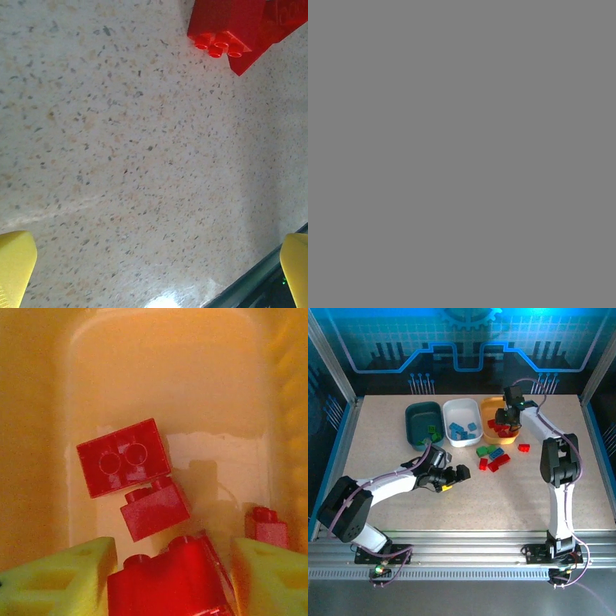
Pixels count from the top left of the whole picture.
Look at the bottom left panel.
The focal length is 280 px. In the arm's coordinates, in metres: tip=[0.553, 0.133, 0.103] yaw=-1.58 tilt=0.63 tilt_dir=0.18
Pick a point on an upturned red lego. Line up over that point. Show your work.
Upturned red lego: at (124, 457)
Going straight down, the gripper lands at: (174, 551)
Gap right in the image ≈ -0.034 m
Gap up in the image ≈ 0.040 m
Image right, in the arm's axes = (cos(yaw), sin(yaw)) = (cos(-1.58), sin(-1.58)) = (-0.009, -1.000)
Image up, in the arm's axes = (-sin(yaw), cos(yaw)) = (1.000, -0.009)
Move = gap right · image right + gap up · image up = -0.034 · (-0.009, -1.000) + 0.040 · (1.000, -0.009) = (0.040, 0.034) m
Goal = tip + move = (0.553, 0.133) + (0.040, 0.034) = (0.593, 0.167) m
Length of the move = √(0.040² + 0.034²) = 0.052 m
Lined up to begin with (within 0.02 m)? 0.052 ≥ 0.02, so no
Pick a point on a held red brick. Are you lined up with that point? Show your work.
Held red brick: at (168, 584)
Going straight down, the gripper lands at: (174, 551)
Gap right in the image ≈ -0.001 m
Gap up in the image ≈ -0.009 m
Image right, in the arm's axes = (cos(yaw), sin(yaw)) = (cos(-1.58), sin(-1.58)) = (-0.009, -1.000)
Image up, in the arm's axes = (-sin(yaw), cos(yaw)) = (1.000, -0.009)
Move = gap right · image right + gap up · image up = -0.001 · (-0.009, -1.000) + (-0.009) · (1.000, -0.009) = (-0.009, 0.001) m
Goal = tip + move = (0.553, 0.133) + (-0.009, 0.001) = (0.544, 0.134) m
Length of the move = √((-0.009)² + 0.001²) = 0.009 m
Lined up (within 0.02 m)? 0.009 < 0.02, so yes
